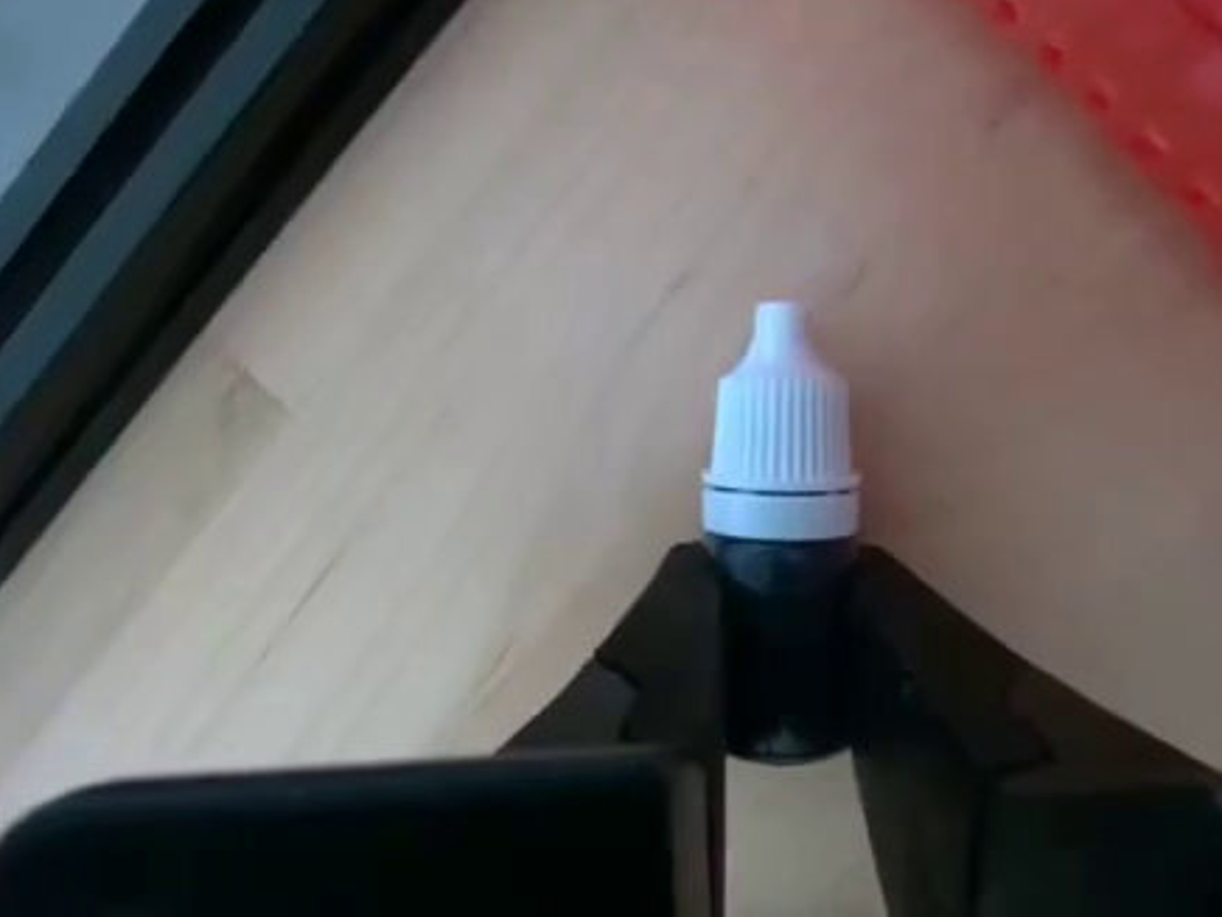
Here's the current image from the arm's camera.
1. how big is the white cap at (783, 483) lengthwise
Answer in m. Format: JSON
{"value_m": 0.023}
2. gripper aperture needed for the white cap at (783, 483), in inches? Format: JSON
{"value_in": 0.5}
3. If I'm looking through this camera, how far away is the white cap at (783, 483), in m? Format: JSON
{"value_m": 0.086}
